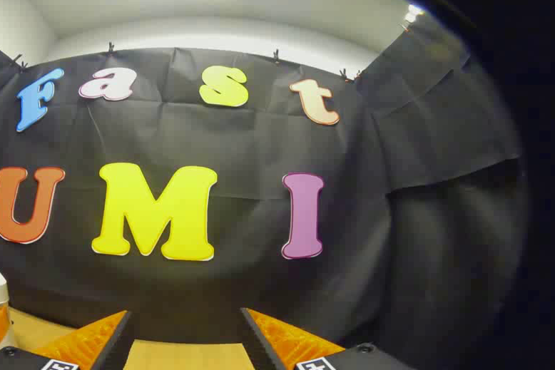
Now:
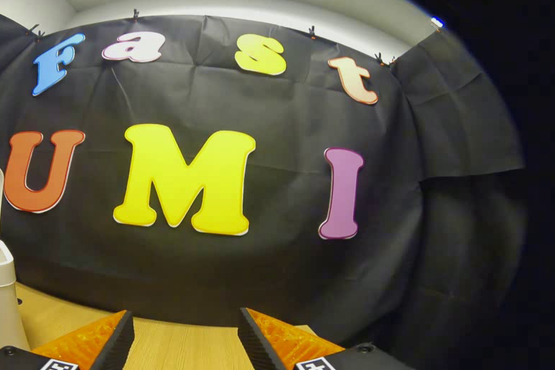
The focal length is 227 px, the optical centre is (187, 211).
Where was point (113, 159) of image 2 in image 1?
[89, 195]
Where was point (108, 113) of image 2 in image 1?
[85, 151]
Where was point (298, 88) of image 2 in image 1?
[259, 116]
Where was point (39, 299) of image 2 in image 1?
[29, 321]
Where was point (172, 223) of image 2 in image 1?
[144, 252]
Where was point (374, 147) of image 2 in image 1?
[335, 167]
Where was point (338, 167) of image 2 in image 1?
[297, 192]
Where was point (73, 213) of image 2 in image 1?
[56, 243]
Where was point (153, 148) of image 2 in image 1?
[124, 185]
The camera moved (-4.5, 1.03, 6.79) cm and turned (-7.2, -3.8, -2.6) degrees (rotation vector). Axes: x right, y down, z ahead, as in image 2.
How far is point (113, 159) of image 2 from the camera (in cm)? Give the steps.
In image 1: (89, 195)
Lens distortion: too large to triangulate
Depth ≈ 59.1 cm
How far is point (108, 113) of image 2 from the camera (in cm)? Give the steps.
In image 1: (85, 151)
Lens distortion: too large to triangulate
Depth ≈ 57.6 cm
